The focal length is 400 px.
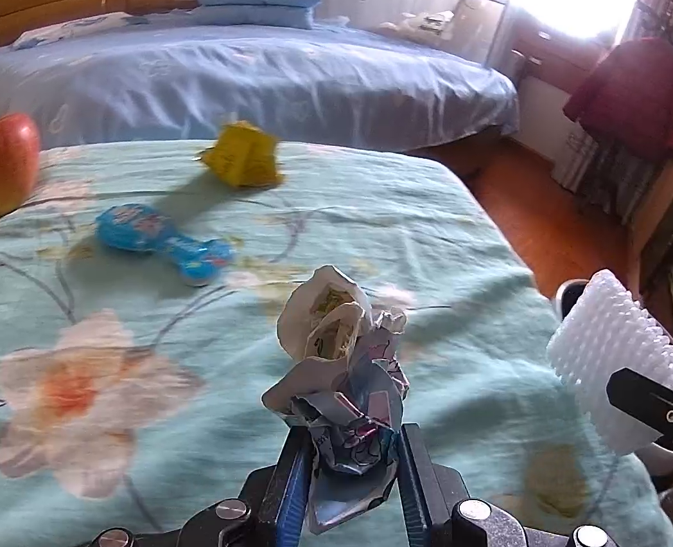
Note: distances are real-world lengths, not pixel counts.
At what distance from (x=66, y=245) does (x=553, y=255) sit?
153.1cm

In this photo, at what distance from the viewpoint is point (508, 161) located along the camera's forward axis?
2131 millimetres

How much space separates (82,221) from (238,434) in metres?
0.204

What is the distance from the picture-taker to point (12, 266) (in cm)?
20.0

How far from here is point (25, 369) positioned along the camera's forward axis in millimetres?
148

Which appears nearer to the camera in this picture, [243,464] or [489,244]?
[243,464]

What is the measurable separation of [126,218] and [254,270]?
94 mm

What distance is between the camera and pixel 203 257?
223mm

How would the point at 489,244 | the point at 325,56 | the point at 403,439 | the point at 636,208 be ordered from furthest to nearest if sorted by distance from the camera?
the point at 636,208
the point at 325,56
the point at 489,244
the point at 403,439

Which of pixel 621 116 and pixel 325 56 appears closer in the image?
pixel 325 56

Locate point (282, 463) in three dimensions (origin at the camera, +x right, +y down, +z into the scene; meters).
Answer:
(-0.014, 0.046, 0.088)

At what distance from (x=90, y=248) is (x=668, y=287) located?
1.294 m

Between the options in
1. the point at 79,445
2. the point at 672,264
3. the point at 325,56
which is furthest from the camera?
the point at 672,264

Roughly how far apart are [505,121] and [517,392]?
5.388 ft

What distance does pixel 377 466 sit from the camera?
0.328 feet

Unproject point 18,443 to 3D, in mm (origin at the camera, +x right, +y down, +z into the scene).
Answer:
(-141, 66, 120)

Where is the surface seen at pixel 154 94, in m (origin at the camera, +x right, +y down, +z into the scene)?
(-0.225, -0.232, 0.425)

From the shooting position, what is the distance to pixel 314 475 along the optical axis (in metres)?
0.100

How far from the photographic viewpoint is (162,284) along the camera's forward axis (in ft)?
0.689

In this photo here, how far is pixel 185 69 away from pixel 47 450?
0.496 metres

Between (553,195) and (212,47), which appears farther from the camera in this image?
(553,195)

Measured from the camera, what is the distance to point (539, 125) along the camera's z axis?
2.218 metres

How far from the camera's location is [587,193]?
77.19 inches
